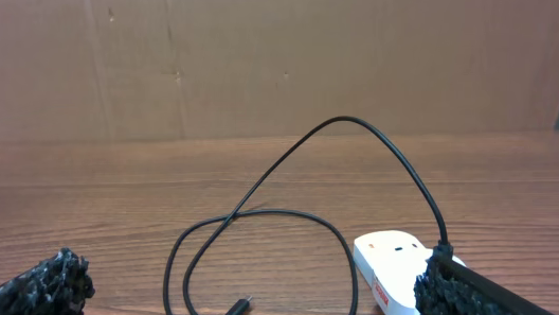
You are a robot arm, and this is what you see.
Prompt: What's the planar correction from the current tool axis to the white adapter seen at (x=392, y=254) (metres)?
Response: You'd move 0.123 m right and 0.153 m down.

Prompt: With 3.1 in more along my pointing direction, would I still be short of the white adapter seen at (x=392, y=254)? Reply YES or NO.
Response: YES

